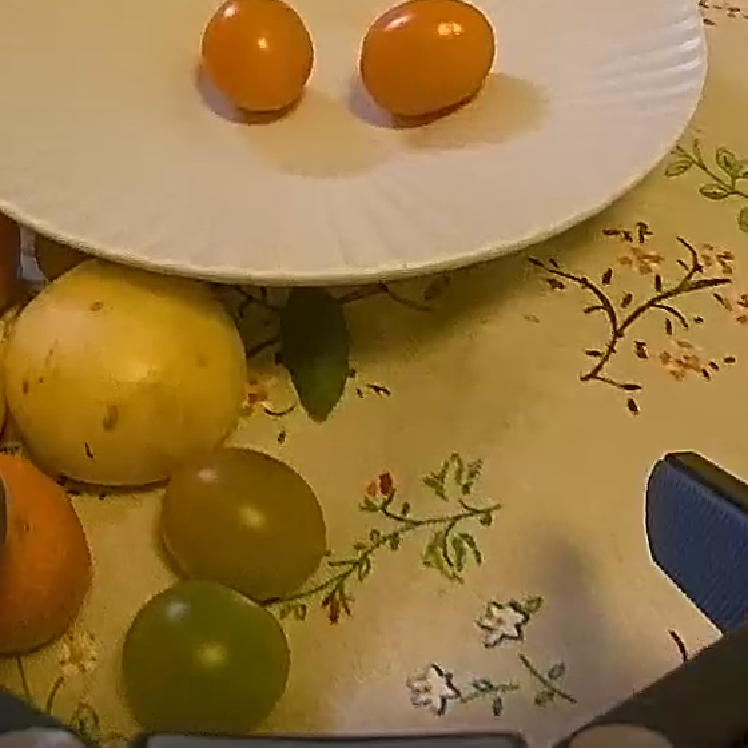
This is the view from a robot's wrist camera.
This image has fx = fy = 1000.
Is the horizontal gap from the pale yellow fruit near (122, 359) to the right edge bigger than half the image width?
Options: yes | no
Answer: yes
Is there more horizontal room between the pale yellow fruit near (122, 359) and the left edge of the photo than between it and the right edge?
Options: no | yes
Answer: no
